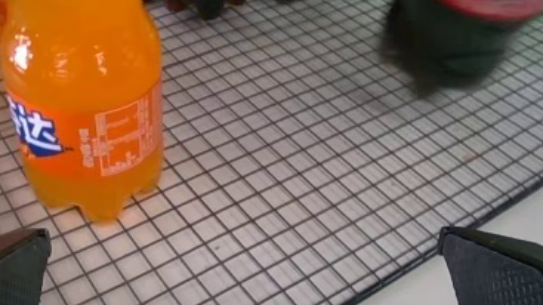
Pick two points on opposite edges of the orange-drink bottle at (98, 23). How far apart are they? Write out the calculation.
Actual span ≈ 5.3 cm
Endpoints: (4, 29), (153, 21)
Apparent span = sqrt((153 - 4)^2 + (29 - 21)^2) = 149 px
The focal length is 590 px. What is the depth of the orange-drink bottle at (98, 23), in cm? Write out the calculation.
Depth = focal length * actual span / apparent span = 590 * 5.3 / 149 = 21.0 cm
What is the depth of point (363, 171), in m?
0.29
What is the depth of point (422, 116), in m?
0.32
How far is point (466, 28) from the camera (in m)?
0.28
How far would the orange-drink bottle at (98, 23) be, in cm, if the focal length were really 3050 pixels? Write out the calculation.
Depth = focal length * actual span / apparent span = 3050 * 5.3 / 149 = 108.5 cm
